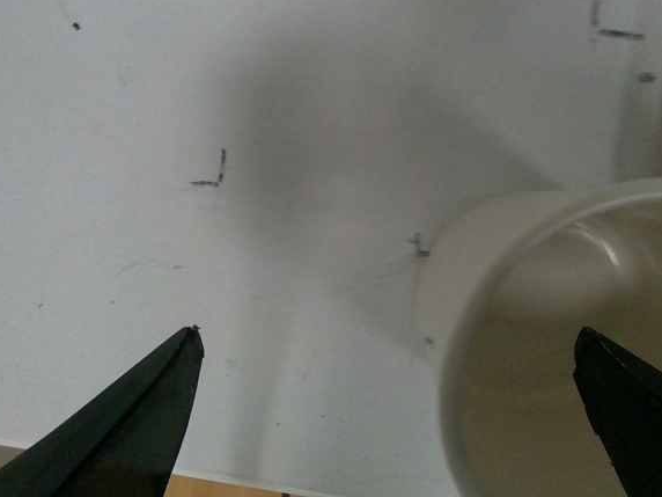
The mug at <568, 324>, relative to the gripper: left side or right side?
right
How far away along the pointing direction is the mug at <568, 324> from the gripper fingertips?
roughly 5.7 centimetres
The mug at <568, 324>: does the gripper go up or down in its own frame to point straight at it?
down
